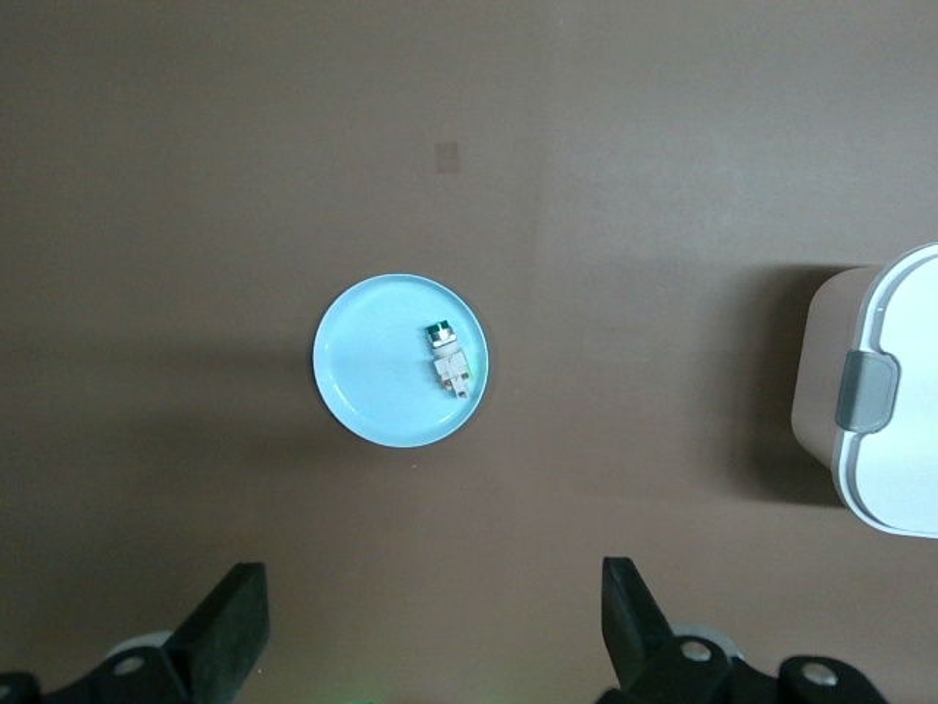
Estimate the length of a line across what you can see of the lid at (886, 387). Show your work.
Actual size ≈ 21.3 cm
Opposite edges: (886, 267), (886, 530)
Size in the image = 530 − 267 = 263 px
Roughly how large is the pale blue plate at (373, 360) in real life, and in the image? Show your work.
Actual size ≈ 18.4 cm
Opposite edges: (312, 360), (487, 360)
Size in the image = 487 − 312 = 175 px
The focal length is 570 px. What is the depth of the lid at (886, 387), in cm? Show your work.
Distance from the camera = focal length × actual size ÷ size in the image = 570 × 21.3 ÷ 263 = 46.2 cm
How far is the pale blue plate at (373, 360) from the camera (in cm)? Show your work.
Distance from the camera = focal length × actual size ÷ size in the image = 570 × 18.4 ÷ 175 = 59.9 cm
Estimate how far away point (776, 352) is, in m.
0.589
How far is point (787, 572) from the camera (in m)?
0.631
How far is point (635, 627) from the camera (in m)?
0.116
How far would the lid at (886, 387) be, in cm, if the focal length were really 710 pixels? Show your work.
Distance from the camera = focal length × actual size ÷ size in the image = 710 × 21.3 ÷ 263 = 57.5 cm
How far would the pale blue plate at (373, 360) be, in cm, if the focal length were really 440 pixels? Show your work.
Distance from the camera = focal length × actual size ÷ size in the image = 440 × 18.4 ÷ 175 = 46.3 cm
